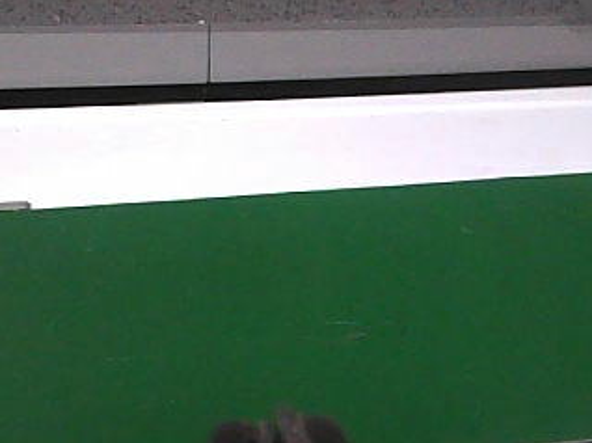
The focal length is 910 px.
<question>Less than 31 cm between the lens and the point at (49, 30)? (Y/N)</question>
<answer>N</answer>
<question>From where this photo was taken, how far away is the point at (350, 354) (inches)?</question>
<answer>13.8 in</answer>
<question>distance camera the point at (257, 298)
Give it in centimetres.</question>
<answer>37.0 cm</answer>
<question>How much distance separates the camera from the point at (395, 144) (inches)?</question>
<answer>22.8 in</answer>
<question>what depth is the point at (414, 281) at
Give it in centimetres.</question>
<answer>38.4 cm</answer>
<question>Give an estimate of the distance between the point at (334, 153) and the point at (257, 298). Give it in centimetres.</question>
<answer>21.3 cm</answer>
